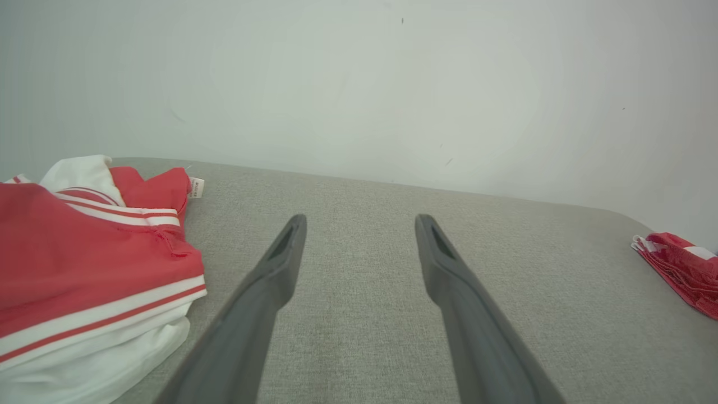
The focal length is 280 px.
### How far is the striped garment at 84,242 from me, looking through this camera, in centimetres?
17.9 centimetres.

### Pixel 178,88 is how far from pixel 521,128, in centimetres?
68.9 centimetres.

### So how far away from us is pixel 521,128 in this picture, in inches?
23.4 inches.

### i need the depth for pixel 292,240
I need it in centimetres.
8.9 centimetres.

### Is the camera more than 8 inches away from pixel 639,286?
Yes.

